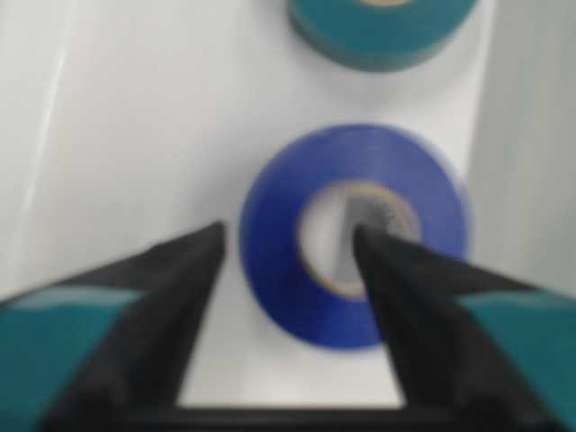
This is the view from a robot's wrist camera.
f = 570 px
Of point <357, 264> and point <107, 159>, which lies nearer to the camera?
point <357, 264>
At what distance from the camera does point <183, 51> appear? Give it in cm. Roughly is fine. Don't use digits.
twenty-one centimetres
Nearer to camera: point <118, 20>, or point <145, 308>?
point <145, 308>
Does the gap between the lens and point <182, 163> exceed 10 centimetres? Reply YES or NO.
YES
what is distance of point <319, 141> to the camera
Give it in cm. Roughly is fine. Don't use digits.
nineteen centimetres
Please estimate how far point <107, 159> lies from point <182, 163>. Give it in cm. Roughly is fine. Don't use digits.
three centimetres
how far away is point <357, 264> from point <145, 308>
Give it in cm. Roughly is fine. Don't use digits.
eight centimetres
